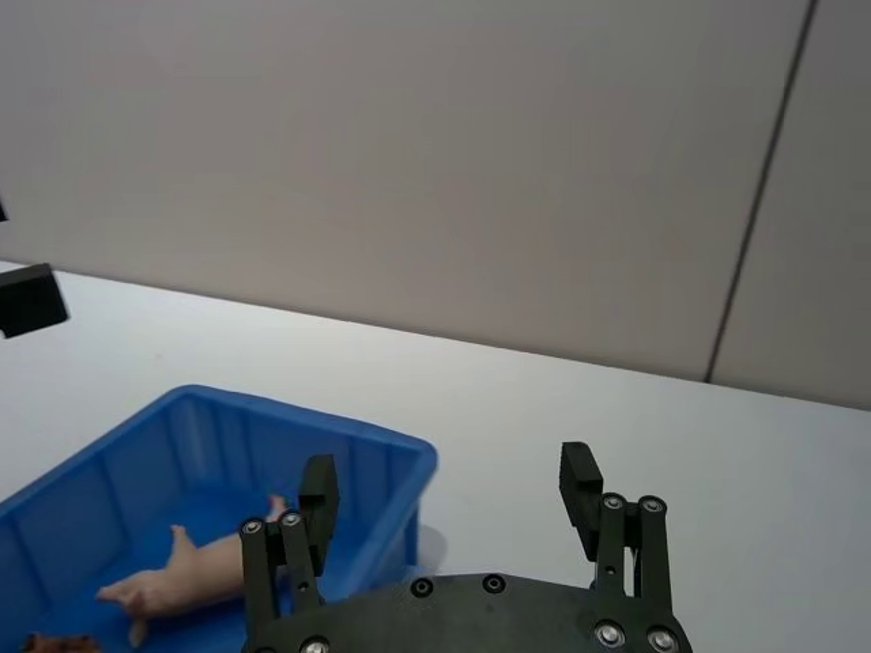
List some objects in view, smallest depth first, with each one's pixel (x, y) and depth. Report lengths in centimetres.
- brown toy animal: [193, 577], 26.8 cm
- blue plastic bin: [203, 460], 35.7 cm

